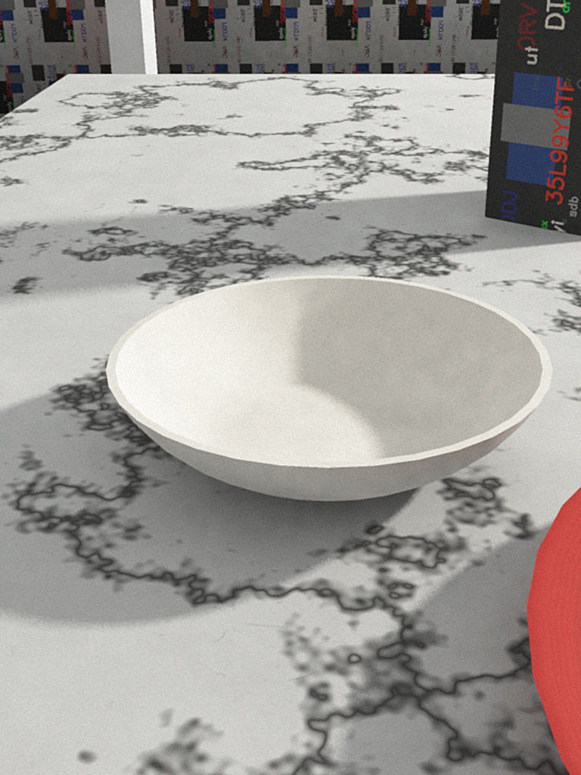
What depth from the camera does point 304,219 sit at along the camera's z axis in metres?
0.58

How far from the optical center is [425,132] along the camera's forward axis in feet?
2.49

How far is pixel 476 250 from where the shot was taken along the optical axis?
528 millimetres

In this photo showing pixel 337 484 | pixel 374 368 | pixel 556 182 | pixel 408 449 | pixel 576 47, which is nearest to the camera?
pixel 337 484

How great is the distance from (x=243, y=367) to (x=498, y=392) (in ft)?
0.32

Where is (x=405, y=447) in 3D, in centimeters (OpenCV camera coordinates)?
(3.8, 2.0, 34.4)

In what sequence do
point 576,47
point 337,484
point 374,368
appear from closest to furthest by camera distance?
point 337,484 → point 374,368 → point 576,47

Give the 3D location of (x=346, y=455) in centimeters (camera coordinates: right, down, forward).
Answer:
(1.8, 2.3, 34.0)

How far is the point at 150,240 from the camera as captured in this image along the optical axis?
551 millimetres

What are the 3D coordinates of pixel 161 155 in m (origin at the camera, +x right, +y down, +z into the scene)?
(-0.089, -0.160, 0.712)

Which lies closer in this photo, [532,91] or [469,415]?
[469,415]

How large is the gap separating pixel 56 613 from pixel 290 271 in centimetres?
26.5

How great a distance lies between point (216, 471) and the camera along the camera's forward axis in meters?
0.29

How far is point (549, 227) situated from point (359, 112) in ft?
1.03

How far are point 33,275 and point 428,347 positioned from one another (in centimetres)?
21.9

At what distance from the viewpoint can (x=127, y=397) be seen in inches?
12.69

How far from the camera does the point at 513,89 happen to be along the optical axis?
21.21 inches

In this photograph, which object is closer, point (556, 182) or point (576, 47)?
point (576, 47)

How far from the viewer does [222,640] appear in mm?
266

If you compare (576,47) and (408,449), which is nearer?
(408,449)

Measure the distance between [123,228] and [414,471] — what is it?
330 mm

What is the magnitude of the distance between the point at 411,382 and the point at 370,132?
426 millimetres

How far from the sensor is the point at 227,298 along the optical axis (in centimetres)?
39.3
